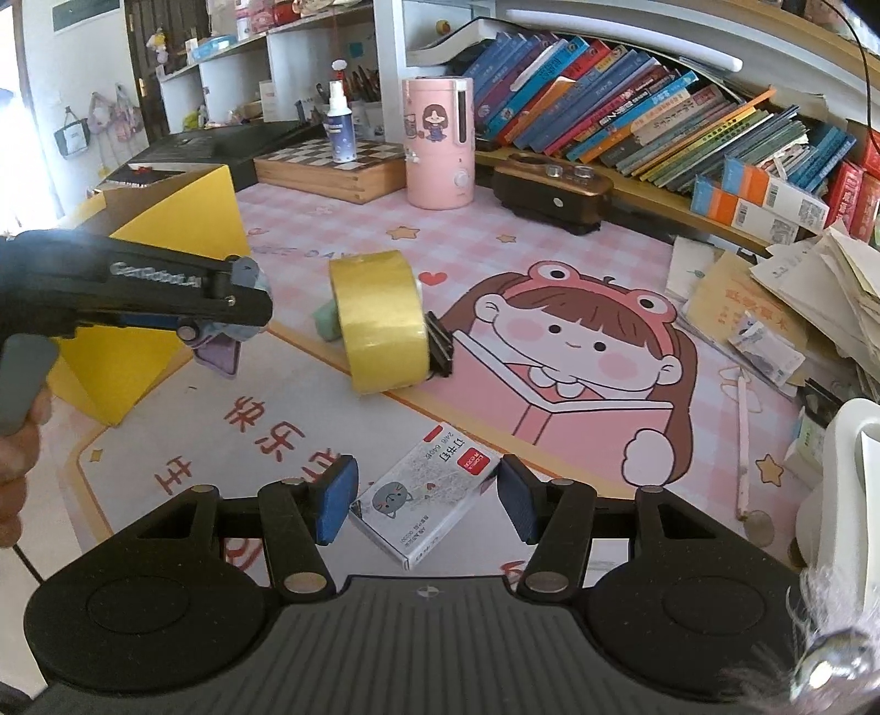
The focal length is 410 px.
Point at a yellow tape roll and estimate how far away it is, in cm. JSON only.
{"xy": [385, 325], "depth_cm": 21.2}
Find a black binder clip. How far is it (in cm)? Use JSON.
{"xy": [440, 347], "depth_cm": 27.2}
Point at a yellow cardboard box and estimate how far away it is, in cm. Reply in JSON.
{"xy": [182, 220], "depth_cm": 27.9}
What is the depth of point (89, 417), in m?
0.25
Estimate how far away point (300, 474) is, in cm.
22.1
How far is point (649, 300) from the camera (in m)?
0.33
